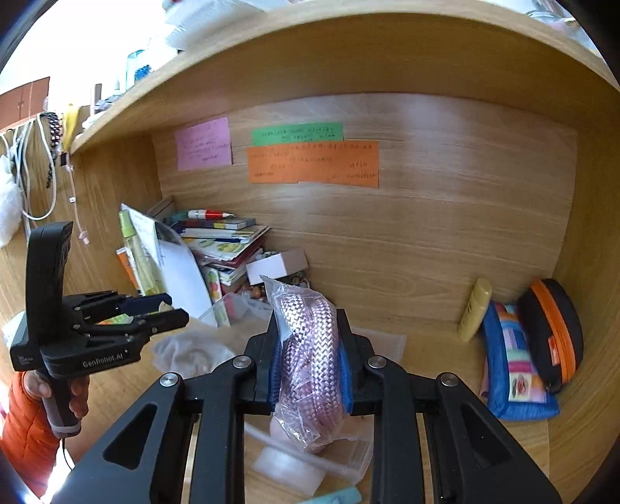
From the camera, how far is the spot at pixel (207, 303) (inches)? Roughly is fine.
It's about 14 in away.
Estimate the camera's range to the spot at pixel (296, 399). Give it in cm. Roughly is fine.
Around 9 cm.
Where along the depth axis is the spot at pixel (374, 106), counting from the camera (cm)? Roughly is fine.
Its depth is about 25 cm.
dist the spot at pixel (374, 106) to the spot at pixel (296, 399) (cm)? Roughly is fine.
Looks like 32 cm.
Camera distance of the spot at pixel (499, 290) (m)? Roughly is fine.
0.29 m or so.
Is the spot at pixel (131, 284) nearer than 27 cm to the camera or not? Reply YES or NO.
NO
